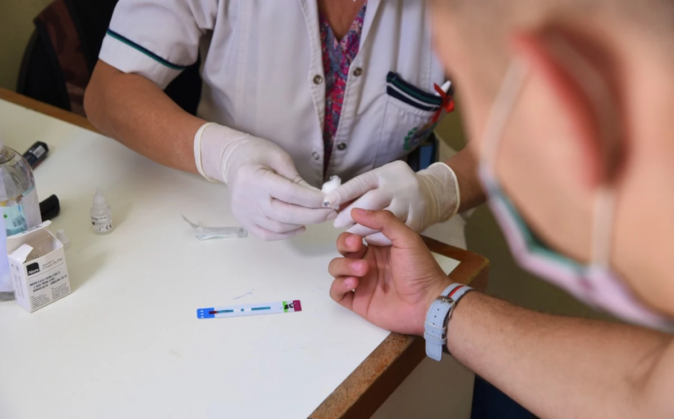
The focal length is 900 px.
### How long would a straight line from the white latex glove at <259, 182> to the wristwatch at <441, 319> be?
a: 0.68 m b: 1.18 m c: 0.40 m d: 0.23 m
d

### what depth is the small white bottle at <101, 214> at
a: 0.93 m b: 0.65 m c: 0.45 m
a

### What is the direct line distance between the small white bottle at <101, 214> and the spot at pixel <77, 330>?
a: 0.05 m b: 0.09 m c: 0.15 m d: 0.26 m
c

